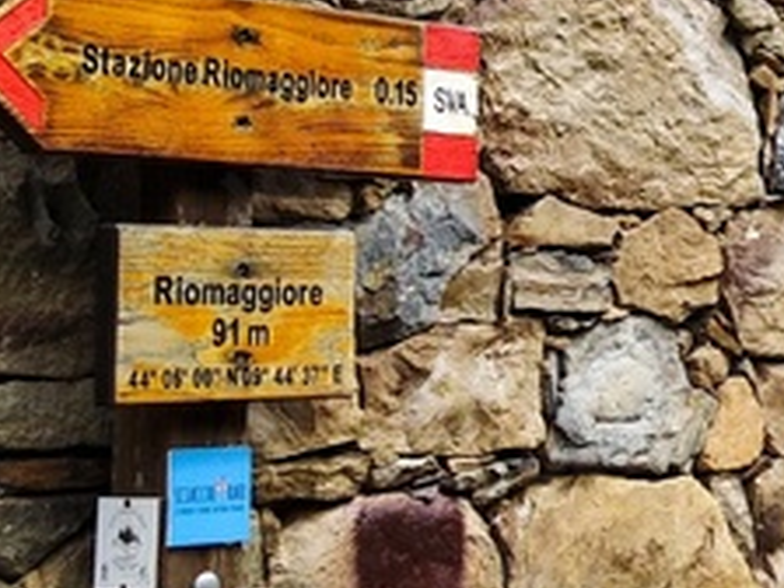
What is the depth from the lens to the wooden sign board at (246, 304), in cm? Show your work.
Opposite edges: (112, 315), (354, 315)
Real size across the line of sight ≈ 28.1 cm
Size in the image = 354 − 112 = 242 px
Focal length ≈ 2110 px
Distance from the camera = focal length × real size ÷ size in the image = 2110 × 28.1 ÷ 242 = 245.0 cm
